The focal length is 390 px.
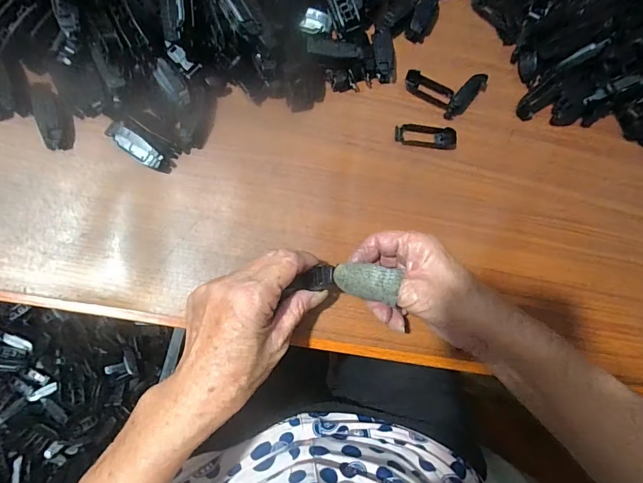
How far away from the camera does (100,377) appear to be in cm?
67.3

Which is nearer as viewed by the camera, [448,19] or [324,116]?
[324,116]

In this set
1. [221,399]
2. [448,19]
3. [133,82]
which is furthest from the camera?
[448,19]

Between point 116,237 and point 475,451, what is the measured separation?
0.809 meters

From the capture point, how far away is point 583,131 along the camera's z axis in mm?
398

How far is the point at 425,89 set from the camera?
1.234 feet

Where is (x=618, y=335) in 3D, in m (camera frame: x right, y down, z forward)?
(0.287, 0.091, 0.376)

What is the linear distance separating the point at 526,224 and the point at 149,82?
1.181ft

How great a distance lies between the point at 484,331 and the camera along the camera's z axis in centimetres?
25.6

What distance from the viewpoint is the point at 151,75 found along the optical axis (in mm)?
310

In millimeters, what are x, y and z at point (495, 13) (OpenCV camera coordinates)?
(178, -234, 398)

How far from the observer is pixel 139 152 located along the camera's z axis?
311 mm

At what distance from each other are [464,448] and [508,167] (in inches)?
26.52

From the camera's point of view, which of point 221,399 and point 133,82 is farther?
point 133,82

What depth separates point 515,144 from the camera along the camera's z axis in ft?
1.255

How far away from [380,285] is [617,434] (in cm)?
17.4

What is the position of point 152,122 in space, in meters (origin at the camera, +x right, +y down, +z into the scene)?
(-0.140, -0.099, 0.322)

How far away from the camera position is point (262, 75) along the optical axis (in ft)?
1.097

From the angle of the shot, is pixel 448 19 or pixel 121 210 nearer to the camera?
pixel 121 210

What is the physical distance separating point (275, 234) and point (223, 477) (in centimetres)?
22.5

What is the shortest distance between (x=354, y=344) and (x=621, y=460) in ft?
0.625

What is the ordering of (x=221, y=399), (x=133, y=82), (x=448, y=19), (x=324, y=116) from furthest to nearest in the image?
(x=448, y=19) → (x=324, y=116) → (x=133, y=82) → (x=221, y=399)

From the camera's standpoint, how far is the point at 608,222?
1.283 ft
